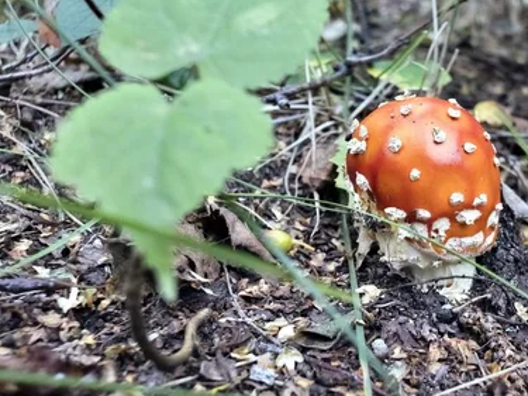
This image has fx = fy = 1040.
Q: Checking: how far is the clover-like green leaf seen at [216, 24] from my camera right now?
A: Close to 29.2 cm.
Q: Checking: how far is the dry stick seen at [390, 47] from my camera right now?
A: Close to 49.3 cm.
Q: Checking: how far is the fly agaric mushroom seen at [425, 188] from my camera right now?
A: Close to 38.8 cm.
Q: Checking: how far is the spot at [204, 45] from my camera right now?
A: Close to 28.8 cm.
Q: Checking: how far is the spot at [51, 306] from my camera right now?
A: Close to 35.1 cm.
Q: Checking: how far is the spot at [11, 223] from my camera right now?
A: Close to 38.3 cm.
